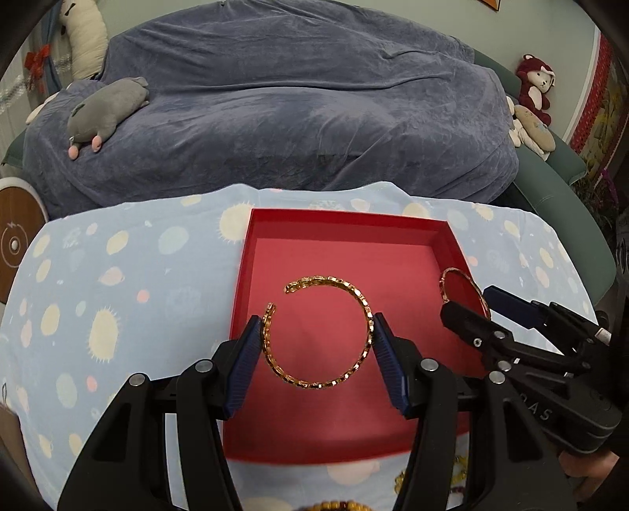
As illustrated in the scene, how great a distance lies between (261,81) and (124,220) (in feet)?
2.837

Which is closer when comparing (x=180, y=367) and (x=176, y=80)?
(x=180, y=367)

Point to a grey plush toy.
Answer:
(106, 106)

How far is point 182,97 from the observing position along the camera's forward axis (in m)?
0.784

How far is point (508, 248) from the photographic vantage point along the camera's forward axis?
0.334m

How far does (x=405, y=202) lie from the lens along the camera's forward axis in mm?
351

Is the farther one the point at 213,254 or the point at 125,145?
the point at 125,145

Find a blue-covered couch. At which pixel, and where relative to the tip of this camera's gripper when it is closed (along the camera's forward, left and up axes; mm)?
[295, 118], offset (525, 61, 454)

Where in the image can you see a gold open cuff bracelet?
(364, 305)

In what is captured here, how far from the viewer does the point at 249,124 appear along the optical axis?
2.062ft

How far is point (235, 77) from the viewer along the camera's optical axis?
0.788 metres

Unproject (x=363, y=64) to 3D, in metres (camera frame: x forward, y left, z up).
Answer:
(0.821, -0.215, 0.856)

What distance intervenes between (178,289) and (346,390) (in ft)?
0.669

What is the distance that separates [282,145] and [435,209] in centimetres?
49.1

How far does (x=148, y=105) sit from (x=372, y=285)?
118.2 centimetres

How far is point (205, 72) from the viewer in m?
0.754

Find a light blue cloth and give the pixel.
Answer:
(118, 315)

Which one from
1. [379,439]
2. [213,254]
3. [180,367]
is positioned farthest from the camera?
[213,254]

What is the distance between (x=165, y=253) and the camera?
0.265m

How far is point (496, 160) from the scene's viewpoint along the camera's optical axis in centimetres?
78.7

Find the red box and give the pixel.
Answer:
[243,275]

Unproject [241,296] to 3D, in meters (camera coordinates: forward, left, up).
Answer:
(0.209, 0.066, -0.037)
